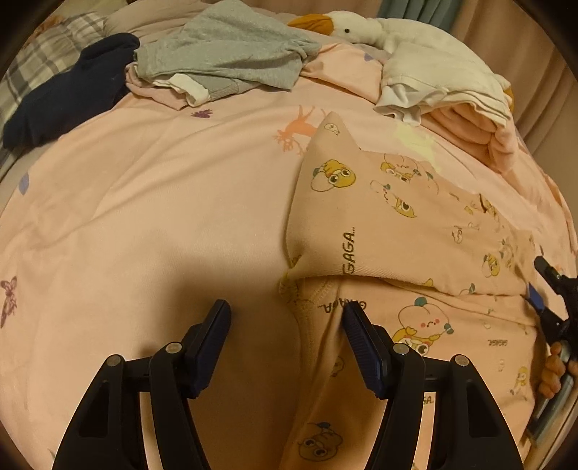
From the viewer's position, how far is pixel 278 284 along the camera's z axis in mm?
127

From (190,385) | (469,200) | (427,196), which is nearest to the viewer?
(190,385)

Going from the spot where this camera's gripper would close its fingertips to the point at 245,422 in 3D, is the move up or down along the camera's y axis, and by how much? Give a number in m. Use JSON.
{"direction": "down", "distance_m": 0.056}

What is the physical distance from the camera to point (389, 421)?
0.141ft

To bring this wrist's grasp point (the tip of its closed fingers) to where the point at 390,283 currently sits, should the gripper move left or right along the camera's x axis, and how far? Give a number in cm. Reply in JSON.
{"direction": "right", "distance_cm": 6.6}

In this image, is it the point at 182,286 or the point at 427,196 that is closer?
the point at 182,286

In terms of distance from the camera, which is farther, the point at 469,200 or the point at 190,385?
the point at 469,200

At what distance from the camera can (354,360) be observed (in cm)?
10.6

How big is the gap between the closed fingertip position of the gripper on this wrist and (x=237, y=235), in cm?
5.4

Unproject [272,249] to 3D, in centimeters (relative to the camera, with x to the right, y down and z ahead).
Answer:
(-1.0, 0.2, 13.8)

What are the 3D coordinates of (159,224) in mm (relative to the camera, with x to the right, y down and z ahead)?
(-87, -15, 130)

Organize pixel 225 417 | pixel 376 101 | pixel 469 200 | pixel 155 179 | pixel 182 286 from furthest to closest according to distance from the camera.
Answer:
pixel 376 101, pixel 469 200, pixel 155 179, pixel 182 286, pixel 225 417

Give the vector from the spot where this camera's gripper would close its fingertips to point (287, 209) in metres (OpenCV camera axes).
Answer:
(-0.001, -0.062, 0.024)

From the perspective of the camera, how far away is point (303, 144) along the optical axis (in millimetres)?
193

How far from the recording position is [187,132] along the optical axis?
177mm

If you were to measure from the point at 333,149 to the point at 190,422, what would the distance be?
0.579ft

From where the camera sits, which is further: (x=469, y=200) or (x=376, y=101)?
(x=376, y=101)

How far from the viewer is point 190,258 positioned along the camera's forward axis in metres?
0.124

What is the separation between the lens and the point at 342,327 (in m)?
0.112

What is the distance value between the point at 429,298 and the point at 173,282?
0.545 ft

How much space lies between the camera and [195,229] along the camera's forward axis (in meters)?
0.134

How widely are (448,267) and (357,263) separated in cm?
9.2

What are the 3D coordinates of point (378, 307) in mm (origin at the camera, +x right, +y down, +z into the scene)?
(55, 36, 123)

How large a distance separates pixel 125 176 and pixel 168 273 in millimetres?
105

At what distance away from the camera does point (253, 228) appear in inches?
5.60

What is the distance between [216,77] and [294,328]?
0.960 feet

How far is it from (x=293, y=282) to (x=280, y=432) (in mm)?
87
